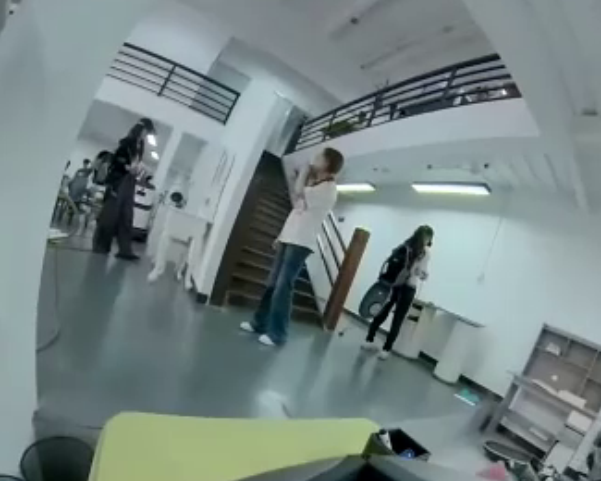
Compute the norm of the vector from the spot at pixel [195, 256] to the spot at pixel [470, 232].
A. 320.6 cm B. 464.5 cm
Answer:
A
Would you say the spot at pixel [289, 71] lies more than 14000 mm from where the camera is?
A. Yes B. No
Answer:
B
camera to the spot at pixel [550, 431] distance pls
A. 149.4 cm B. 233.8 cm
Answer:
A
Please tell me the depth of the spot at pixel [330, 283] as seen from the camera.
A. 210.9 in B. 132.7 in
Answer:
B
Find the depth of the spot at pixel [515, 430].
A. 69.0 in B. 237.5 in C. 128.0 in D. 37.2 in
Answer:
A
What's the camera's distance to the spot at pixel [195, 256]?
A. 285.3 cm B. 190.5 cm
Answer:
A
